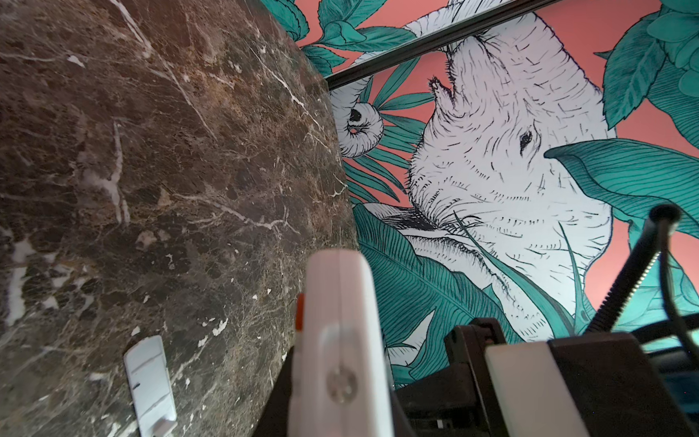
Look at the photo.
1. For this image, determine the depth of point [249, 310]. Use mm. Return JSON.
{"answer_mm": 296}
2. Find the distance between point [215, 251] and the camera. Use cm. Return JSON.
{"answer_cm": 26.1}
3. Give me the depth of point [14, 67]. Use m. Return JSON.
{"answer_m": 0.137}
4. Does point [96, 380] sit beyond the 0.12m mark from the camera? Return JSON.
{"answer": true}
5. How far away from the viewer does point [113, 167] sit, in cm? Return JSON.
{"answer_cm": 18.1}
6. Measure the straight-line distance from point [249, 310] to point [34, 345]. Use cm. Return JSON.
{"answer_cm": 17.4}
